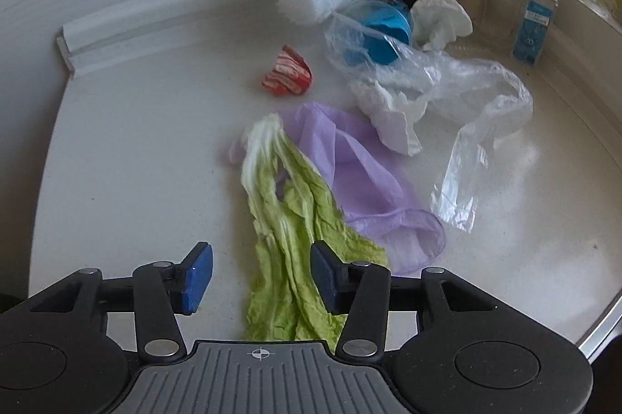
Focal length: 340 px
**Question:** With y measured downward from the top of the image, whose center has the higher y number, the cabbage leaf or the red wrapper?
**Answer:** the cabbage leaf

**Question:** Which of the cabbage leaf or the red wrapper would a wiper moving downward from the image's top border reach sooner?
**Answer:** the red wrapper

